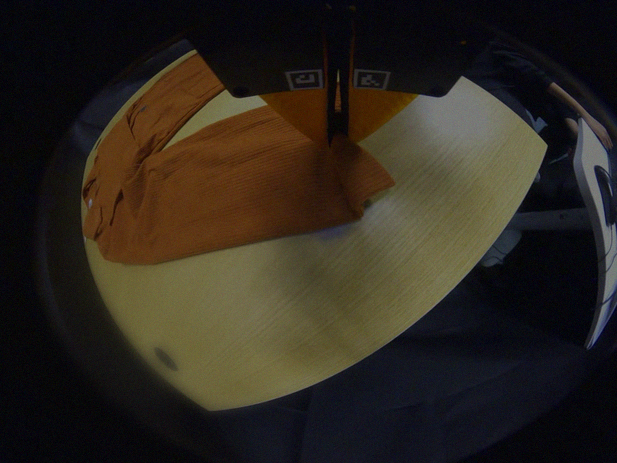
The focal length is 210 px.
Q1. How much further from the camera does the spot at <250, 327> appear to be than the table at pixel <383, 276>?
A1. 0.9 inches, approximately.

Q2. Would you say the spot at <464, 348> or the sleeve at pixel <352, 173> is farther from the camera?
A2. That would be the spot at <464, 348>.

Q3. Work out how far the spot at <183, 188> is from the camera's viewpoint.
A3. I'd estimate 7.1 inches.

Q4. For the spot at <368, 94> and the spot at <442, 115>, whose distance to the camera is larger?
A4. That's the spot at <442, 115>.

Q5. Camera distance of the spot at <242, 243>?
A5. Depth: 6.5 inches.

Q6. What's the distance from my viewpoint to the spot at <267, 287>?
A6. 6.3 inches.

